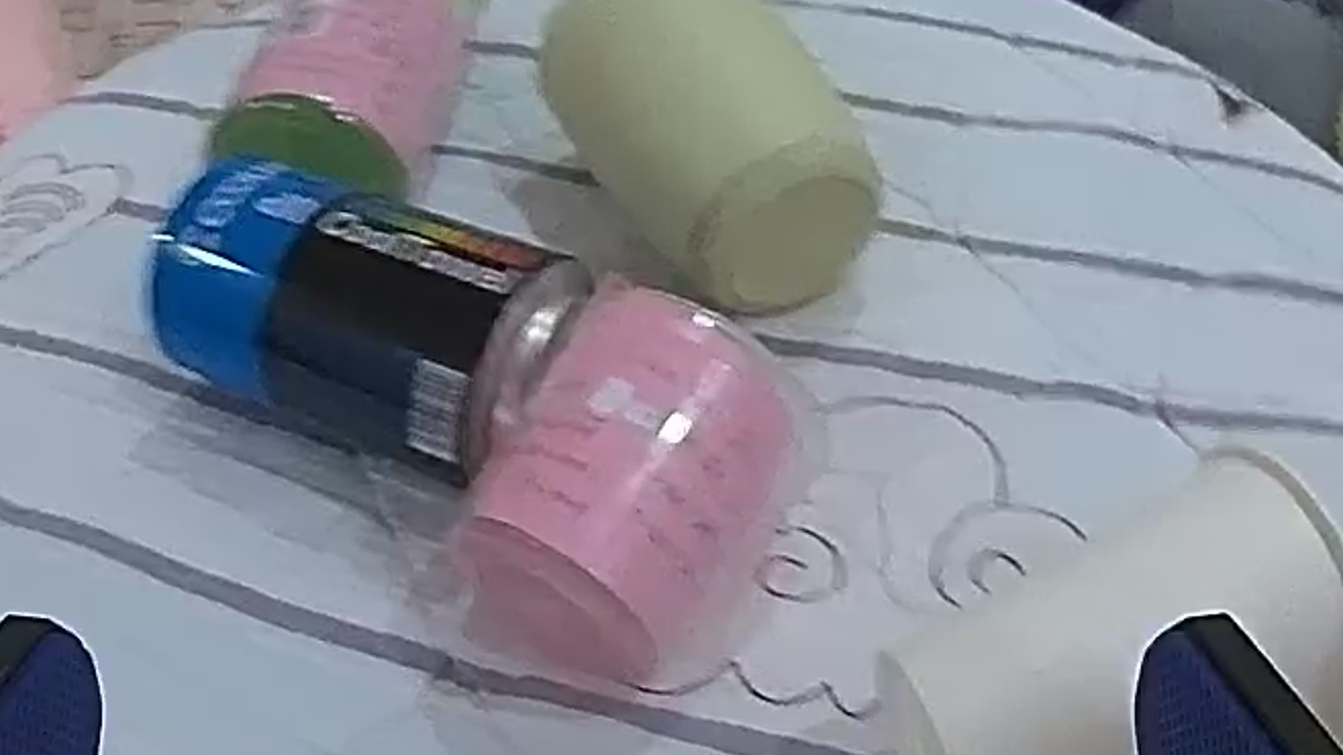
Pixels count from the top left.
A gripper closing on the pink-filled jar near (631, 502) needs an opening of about 2.5 inches.
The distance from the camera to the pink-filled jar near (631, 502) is 10.0 inches.
